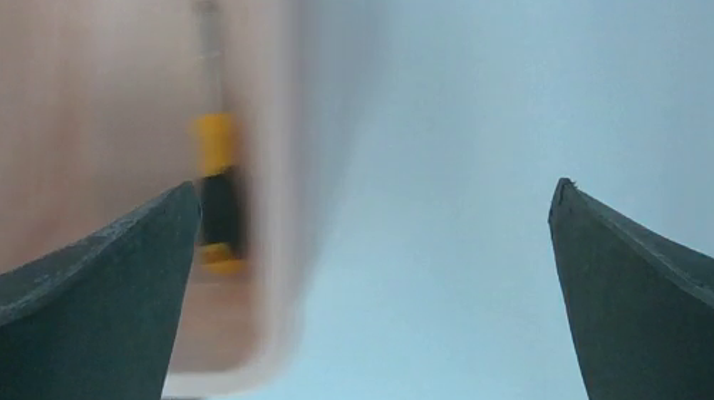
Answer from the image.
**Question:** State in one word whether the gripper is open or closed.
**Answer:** Open

**Question:** lateral delta fingertips to the bin near x=56, y=73
Answer in inches. No need to be exact. Answer in JSON. Positive means left.
**Answer:** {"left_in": 9}

**Question:** From the camera, how far is the screwdriver near x=217, y=171 (inches)? No need to be exact. Answer in JSON.
**Answer:** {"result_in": 16}

**Question:** Looking at the gripper, is the screwdriver near x=217, y=171 off to its left or its right? Answer in JSON.
**Answer:** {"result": "left"}

**Question:** please estimate depth for the bin near x=56, y=73
Answer in inches. No need to be exact. Answer in JSON.
**Answer:** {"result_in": 17}

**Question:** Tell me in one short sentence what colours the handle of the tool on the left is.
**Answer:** The tool's handle is yellow and black.

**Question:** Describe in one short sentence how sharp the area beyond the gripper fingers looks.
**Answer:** The area beyond the gripper fingers is blurry and out of focus.

